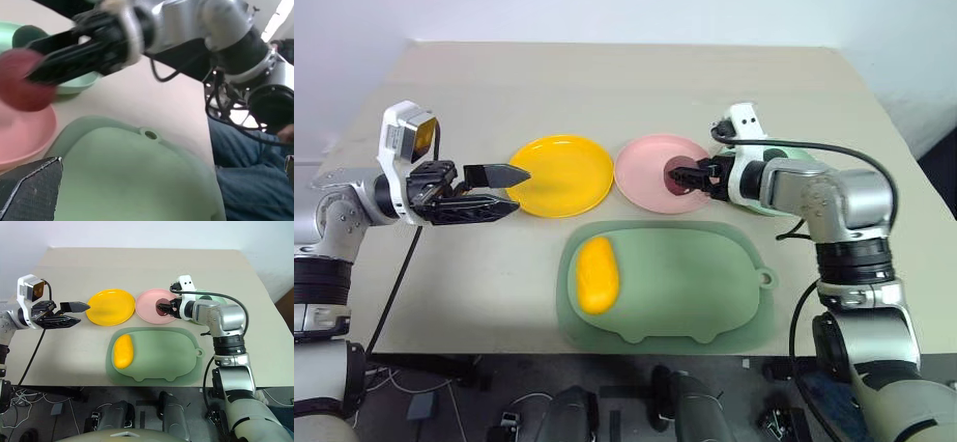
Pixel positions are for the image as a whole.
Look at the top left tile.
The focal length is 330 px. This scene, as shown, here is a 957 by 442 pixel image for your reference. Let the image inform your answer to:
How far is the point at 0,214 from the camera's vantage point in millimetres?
62

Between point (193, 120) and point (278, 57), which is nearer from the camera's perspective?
point (278, 57)

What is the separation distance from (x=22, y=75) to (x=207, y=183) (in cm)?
24.9

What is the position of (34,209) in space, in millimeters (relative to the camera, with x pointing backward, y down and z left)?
(-78, 24, 27)

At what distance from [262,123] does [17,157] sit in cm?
29.9

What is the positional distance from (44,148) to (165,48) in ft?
0.56

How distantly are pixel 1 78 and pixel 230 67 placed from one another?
0.824 ft

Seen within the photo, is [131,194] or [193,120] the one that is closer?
[131,194]

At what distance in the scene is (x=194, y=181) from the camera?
0.40 m

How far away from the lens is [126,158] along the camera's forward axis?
0.37 m

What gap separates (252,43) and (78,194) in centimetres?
25.1

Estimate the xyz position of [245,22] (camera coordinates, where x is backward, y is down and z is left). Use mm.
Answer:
(-365, -95, -106)

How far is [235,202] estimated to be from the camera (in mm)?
918

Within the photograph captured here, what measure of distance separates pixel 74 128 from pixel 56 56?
4.23 inches

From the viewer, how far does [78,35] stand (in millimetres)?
338

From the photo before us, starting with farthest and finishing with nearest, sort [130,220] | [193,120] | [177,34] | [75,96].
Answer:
[193,120] → [75,96] → [177,34] → [130,220]

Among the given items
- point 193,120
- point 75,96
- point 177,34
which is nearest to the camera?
point 177,34

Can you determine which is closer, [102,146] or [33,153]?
[33,153]

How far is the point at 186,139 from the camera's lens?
0.50 metres

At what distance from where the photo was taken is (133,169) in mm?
361

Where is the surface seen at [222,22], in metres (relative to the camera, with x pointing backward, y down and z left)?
(-0.358, -0.093, -0.080)

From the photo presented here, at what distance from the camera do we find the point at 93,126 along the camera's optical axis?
1.314 ft

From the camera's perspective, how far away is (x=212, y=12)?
1.161 ft
